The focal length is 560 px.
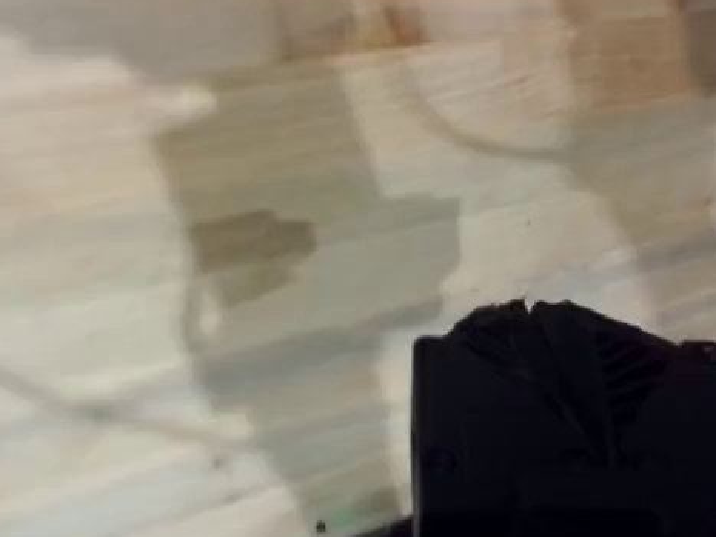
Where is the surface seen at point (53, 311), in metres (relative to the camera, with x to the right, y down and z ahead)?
(-0.137, 0.020, 0.264)

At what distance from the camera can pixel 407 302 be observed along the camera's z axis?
317 mm

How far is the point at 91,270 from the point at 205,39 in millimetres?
114

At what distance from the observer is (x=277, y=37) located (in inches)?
10.05

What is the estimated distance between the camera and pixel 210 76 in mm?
252

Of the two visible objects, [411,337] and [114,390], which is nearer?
[114,390]

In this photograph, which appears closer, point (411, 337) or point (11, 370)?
point (11, 370)

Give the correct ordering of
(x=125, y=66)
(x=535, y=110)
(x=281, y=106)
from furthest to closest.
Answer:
(x=535, y=110) > (x=281, y=106) > (x=125, y=66)

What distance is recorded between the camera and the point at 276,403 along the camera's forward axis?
1.025 feet

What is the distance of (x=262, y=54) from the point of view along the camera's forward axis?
0.256 metres

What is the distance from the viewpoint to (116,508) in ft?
0.997

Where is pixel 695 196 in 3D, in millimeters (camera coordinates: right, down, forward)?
(224, -48, 358)

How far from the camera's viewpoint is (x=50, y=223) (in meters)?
0.253

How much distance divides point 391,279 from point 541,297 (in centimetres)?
10.3

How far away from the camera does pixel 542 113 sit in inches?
12.04

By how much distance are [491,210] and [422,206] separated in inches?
1.71

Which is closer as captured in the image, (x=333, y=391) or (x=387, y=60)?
(x=387, y=60)

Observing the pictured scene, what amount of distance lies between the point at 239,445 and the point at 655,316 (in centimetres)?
28.8

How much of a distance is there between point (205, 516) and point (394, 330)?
0.489 feet

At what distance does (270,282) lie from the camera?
0.290 meters

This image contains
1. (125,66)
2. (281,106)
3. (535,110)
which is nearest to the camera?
(125,66)

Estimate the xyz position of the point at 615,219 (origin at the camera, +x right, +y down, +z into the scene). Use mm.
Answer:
(162, -31, 343)

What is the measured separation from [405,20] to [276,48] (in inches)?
2.52
